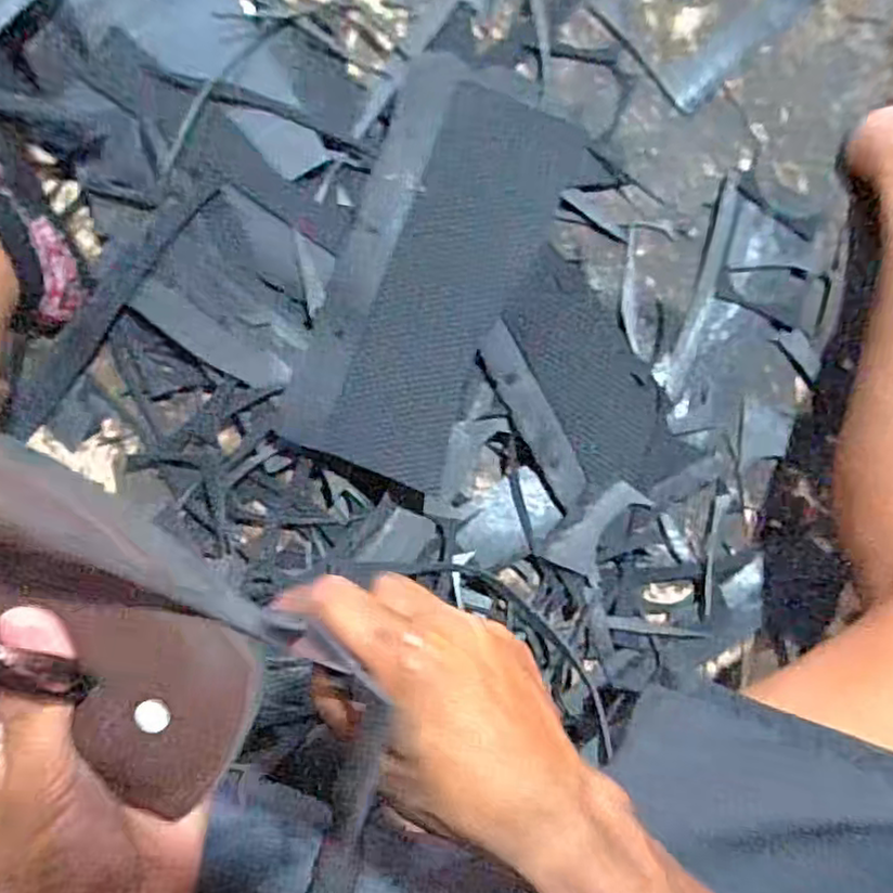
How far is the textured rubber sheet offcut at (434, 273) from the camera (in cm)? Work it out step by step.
Opposite edges: (508, 82), (361, 466)
True size ~ 30.5 cm
Size in the image = sqrt((508 - 361)**2 + (466 - 82)**2) = 411 px
Focal length ~ 710 px
Distance = focal length * true size / size in the image = 710 * 30.5 / 411 = 52.7 cm
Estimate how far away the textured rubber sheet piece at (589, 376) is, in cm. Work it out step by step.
Opposite edges: (531, 263), (664, 483)
True size ~ 19.6 cm
Size in the image = sqrt((664 - 531)**2 + (483 - 263)**2) = 257 px
Distance = focal length * true size / size in the image = 710 * 19.6 / 257 = 54.1 cm
